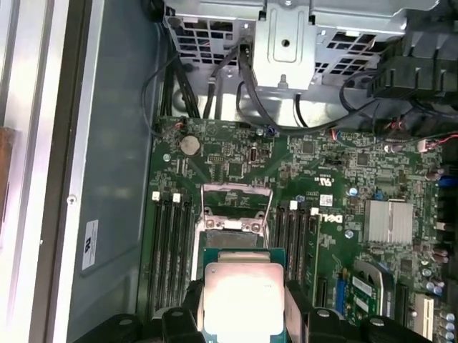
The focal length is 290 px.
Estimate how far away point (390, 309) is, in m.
0.22
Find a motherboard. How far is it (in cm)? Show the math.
Location: (348, 210)
Edges: (146, 216), (436, 239)
Apparent size = sqrt((436 - 146)**2 + (239 - 216)**2) = 291 px
Actual size ~ 30.0 cm
Distance = focal length * actual size / apparent size = 290 * 30.0 / 291 = 29.9 cm
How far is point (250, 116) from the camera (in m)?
0.31
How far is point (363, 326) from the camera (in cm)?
10.2
